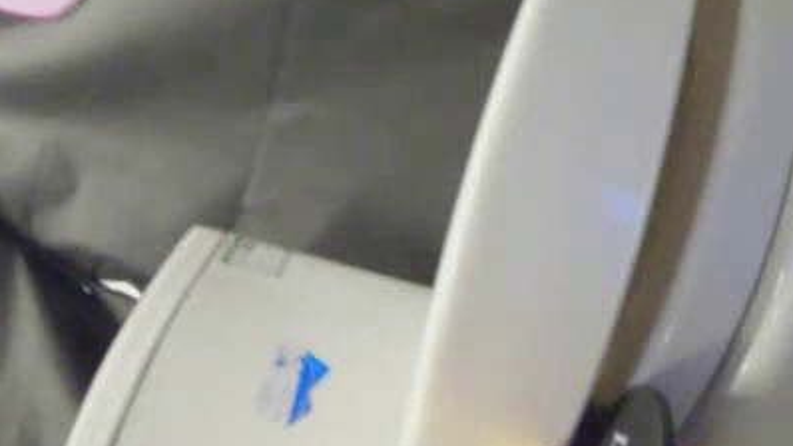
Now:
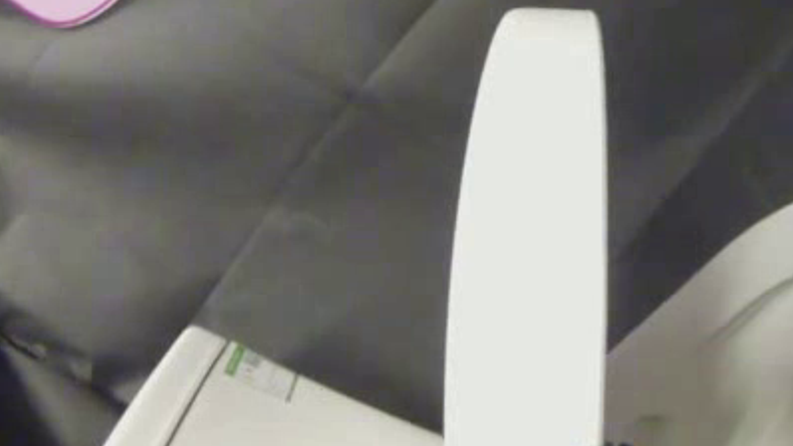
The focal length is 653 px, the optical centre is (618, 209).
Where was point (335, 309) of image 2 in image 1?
[350, 184]
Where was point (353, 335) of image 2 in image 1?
[367, 205]
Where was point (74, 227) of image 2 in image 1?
[123, 173]
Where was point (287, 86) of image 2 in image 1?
out of view
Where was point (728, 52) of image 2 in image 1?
out of view
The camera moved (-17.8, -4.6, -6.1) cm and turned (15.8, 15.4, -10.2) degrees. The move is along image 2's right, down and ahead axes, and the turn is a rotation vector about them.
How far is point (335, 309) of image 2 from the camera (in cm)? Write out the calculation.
Match in image 1: (350, 184)
Lens distortion: too large to triangulate
Estimated depth ≈ 65.4 cm
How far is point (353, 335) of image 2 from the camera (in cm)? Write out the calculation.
Match in image 1: (367, 205)
Lens distortion: too large to triangulate
Estimated depth ≈ 66.5 cm
